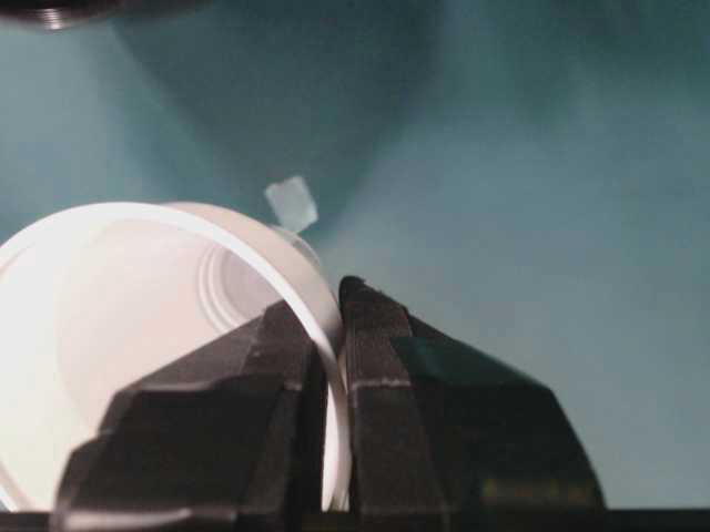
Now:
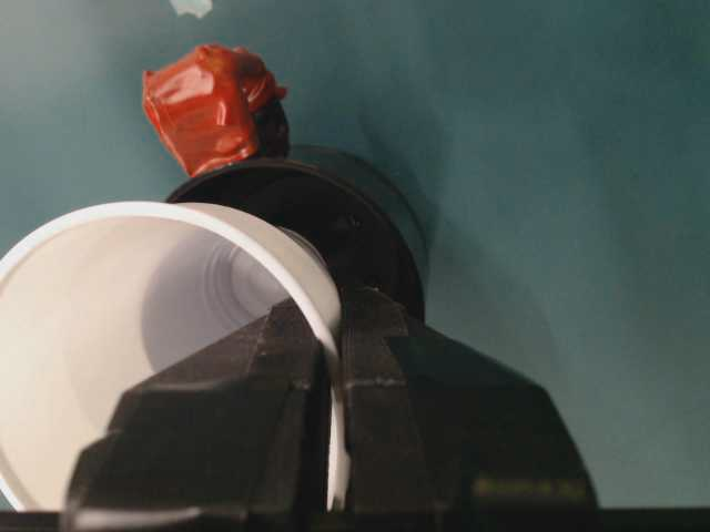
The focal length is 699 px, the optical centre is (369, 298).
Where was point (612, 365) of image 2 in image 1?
[498, 32]
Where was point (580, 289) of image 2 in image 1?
out of view
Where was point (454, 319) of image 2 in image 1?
out of view
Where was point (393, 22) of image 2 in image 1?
out of view
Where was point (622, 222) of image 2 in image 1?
out of view
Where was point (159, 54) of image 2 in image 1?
out of view
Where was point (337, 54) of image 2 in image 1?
out of view
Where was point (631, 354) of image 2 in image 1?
[518, 17]
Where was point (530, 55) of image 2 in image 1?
out of view
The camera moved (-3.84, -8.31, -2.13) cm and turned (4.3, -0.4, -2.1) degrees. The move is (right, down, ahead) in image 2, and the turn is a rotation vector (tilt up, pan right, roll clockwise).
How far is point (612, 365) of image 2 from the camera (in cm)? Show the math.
Same point in image 1: (498, 32)
Lens distortion: small
Corrected for the turn = (498, 32) rotated by (-4.3, 0.4, 2.1) degrees = (508, 95)
Shift in y = 95 - 365 = -270 px
Pixels from centre = 95 - 298 = -203 px
Depth = (focal length * move down - pixels from centre * move ahead) / shift = (699 * (-8.31) - (-203) * (-2.13)) / (-270) = (-5808.69 - 432.39) / (-270) = -6241.08 / (-270) = 23.1 cm
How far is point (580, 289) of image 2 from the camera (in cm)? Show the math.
Same point in image 1: out of view, so can't triangulate
Estimated depth ≈ 22.2 cm
